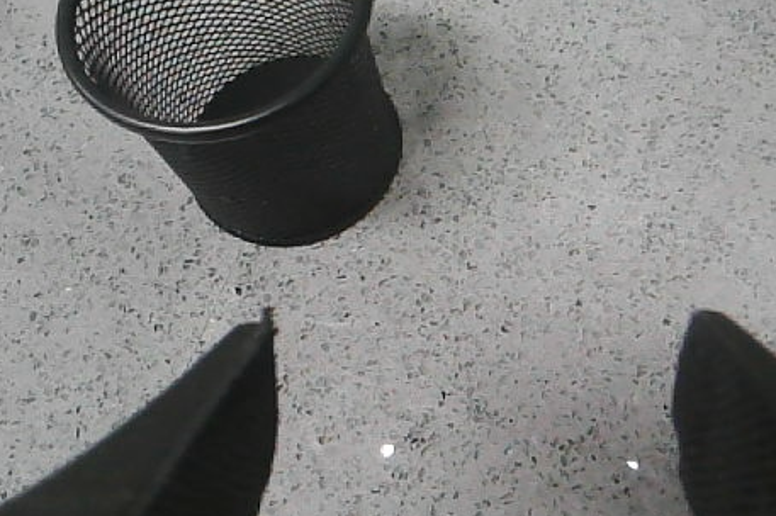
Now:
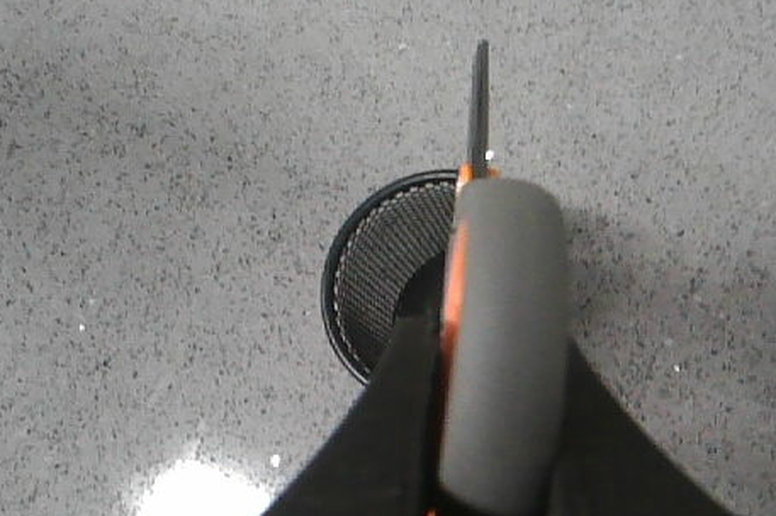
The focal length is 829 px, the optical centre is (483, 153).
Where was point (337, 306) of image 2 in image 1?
[80, 38]
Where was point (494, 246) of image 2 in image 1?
moved
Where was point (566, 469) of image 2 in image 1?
on the gripper
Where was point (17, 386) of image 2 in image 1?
out of view
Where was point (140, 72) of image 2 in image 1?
out of view
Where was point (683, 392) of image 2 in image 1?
[540, 193]
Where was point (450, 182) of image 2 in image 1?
out of view
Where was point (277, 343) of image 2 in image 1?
[41, 181]
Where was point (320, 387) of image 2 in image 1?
[94, 226]
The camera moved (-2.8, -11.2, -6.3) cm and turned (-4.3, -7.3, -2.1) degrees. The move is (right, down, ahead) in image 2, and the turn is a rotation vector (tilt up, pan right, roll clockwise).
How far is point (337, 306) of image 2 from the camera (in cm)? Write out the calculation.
Match in image 1: (80, 38)
Lens distortion: small
With the camera's turn undone = (80, 38) rotated by (4.3, 7.3, 2.1) degrees = (205, -31)
Shift in y = -31 - 306 = -337 px
Pixels from centre = -31 - 153 = -184 px
Depth = (focal length × move down - pixels from centre × move ahead) / shift = (829 × (-11.2) - (-184) × (-6.3)) / (-337) = (-9284.8 - 1159.2) / (-337) = -10444 / (-337) = 31.0 cm
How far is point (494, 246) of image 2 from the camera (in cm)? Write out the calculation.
Match in image 1: it moved, so can't triangulate
Depth by eye ≈ 8.1 cm
